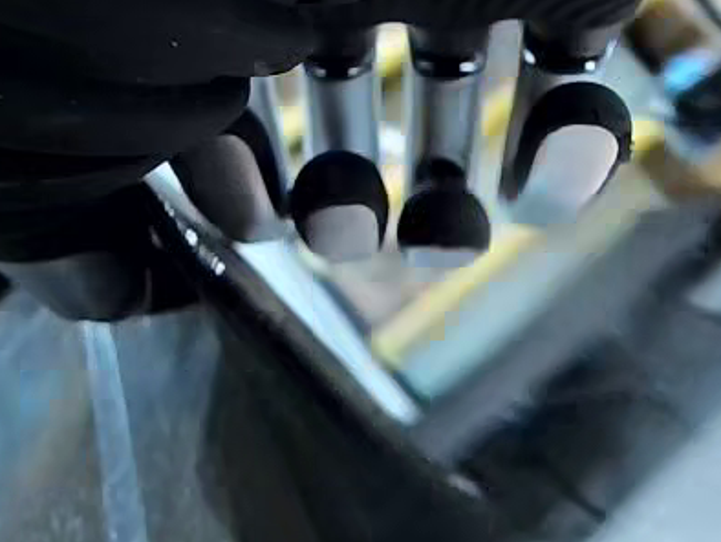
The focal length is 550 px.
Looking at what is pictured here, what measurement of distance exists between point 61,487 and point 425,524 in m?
0.093

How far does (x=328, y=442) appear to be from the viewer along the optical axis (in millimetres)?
100

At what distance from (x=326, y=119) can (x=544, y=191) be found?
0.052 m

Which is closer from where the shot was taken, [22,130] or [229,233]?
[22,130]

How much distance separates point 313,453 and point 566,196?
0.249 feet

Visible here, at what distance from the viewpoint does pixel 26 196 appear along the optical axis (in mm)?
64

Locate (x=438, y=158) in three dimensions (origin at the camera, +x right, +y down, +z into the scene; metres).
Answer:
(0.020, -0.028, 0.138)

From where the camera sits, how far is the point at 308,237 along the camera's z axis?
0.403 ft

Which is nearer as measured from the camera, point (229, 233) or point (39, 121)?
point (39, 121)

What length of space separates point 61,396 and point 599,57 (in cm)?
15.4

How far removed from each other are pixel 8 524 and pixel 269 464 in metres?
0.087

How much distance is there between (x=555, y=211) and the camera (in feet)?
0.417

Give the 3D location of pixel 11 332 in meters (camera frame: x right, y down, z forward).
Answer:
(-0.113, 0.020, 0.181)

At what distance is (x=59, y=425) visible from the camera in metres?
0.147

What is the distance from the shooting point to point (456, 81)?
0.125 metres

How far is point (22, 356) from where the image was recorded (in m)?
0.171

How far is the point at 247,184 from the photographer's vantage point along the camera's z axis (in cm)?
11.3

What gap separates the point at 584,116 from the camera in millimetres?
106

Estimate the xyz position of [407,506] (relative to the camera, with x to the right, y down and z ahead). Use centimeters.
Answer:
(0.8, 4.0, 9.5)
